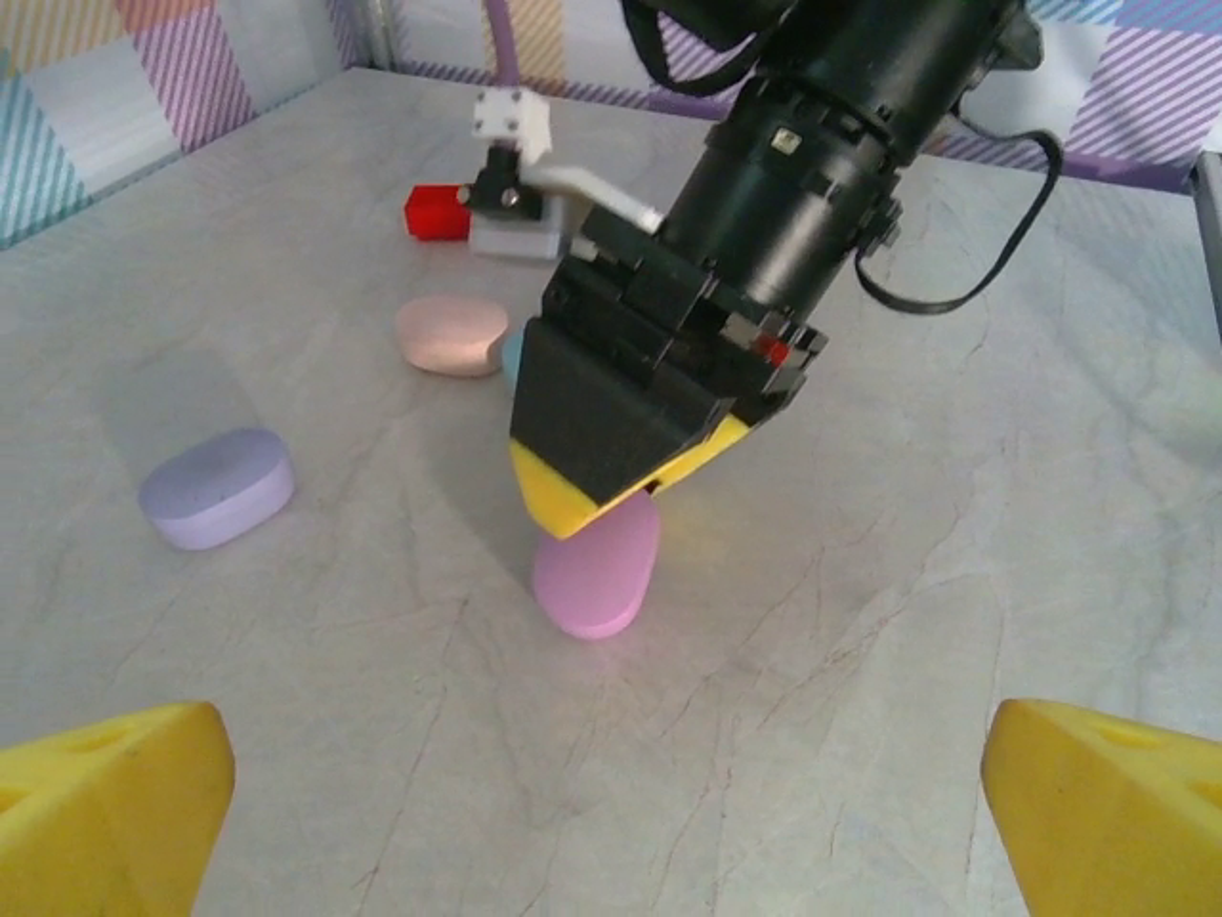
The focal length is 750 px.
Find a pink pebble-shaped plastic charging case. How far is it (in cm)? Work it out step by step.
Position in the image: (592, 574)
Endpoints: (539, 602), (658, 549)
Size in pixels = sqrt((658 - 539)^2 + (602 - 549)^2) = 130 px
Physical size: about 4.8 cm
Depth = focal length * physical size / size in pixels = 750 * 4.8 / 130 = 27.7 cm
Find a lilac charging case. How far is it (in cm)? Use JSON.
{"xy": [226, 486], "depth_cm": 29.8}
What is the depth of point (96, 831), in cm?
7.1
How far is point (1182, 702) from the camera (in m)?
0.253
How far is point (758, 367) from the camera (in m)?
0.222
